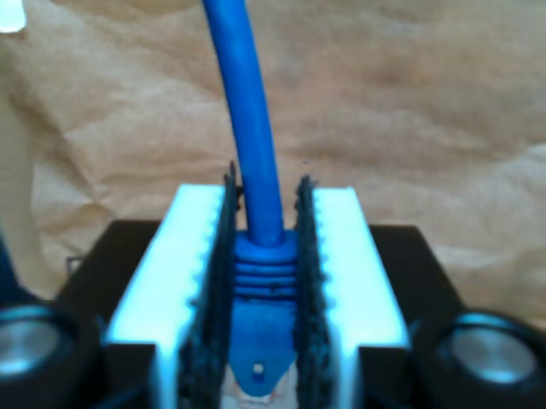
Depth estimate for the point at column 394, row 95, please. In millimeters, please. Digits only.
283
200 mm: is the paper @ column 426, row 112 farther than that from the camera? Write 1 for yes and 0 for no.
1
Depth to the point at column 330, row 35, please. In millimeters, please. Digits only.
264
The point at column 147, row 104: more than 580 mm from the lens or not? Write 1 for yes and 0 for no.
0
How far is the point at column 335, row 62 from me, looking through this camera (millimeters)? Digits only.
273
